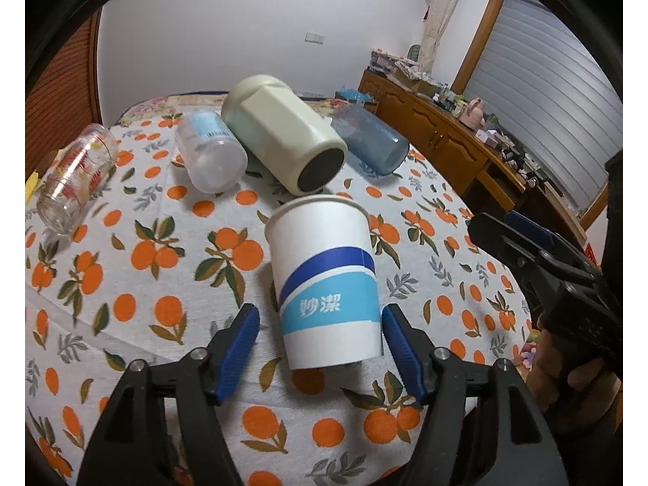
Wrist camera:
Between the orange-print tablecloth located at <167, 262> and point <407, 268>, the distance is 206 mm.
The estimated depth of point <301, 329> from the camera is 97 mm.
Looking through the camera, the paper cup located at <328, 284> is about 99 mm away.
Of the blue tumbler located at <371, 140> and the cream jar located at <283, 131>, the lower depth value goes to the cream jar.
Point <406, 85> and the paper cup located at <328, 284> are 1971 mm apart.
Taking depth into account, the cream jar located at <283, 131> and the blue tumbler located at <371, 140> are 137 mm apart.
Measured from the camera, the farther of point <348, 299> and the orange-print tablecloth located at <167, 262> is the orange-print tablecloth located at <167, 262>.
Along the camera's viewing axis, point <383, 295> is 180 mm out.
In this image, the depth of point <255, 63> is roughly 1441 mm.
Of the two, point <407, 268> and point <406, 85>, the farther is point <406, 85>.
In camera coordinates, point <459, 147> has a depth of 1153 mm.
